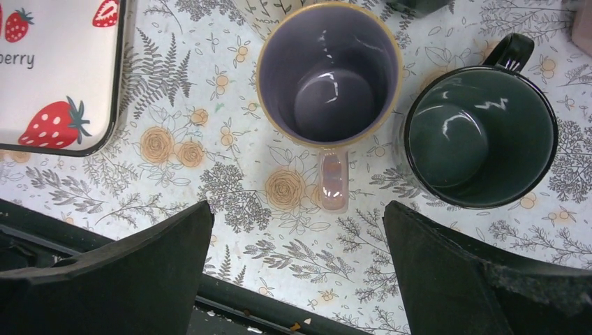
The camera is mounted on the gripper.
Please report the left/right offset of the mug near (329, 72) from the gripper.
Right: 3.0 cm.
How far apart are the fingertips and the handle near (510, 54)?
17.4 cm.
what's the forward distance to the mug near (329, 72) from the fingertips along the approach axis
16.9 cm.
